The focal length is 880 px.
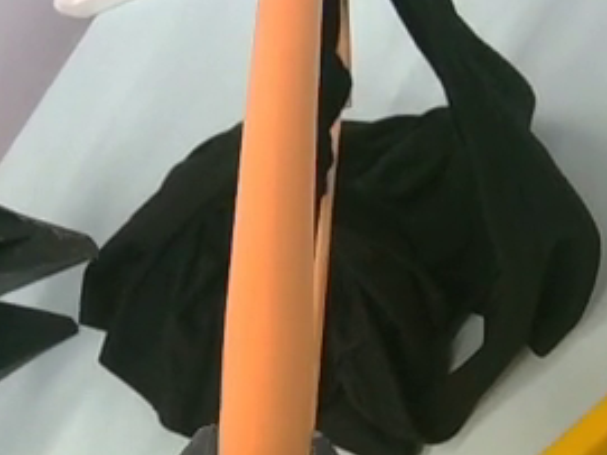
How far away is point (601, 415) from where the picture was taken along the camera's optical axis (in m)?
0.311

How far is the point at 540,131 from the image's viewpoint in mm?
469

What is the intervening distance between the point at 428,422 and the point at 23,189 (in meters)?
0.453

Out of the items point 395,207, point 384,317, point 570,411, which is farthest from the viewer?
point 395,207

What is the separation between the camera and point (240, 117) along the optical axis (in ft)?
2.016

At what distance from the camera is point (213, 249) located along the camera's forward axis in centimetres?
48.2

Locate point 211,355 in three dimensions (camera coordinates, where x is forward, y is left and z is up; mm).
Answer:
(482, 51, -71)

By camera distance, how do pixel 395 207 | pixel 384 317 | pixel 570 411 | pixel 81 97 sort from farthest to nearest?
pixel 81 97, pixel 395 207, pixel 384 317, pixel 570 411

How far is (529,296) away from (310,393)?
0.277 m

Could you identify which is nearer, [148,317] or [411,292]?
[411,292]

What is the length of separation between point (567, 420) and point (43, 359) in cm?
37.4

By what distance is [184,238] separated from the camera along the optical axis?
50.4cm

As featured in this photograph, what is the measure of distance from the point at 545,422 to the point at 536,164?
0.116m

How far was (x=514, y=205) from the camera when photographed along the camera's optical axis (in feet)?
1.155

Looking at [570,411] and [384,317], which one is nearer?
[570,411]

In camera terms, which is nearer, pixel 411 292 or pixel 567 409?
pixel 567 409

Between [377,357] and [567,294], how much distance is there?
0.092 meters

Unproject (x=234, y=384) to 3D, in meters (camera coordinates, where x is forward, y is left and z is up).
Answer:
(0.113, 0.009, -0.021)

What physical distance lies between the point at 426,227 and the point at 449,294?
4.0cm

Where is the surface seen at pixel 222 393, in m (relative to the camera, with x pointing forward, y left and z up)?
(0.115, 0.011, -0.022)

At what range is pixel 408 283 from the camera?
43.5 centimetres

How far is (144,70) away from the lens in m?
0.713

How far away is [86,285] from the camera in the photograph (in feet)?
1.729
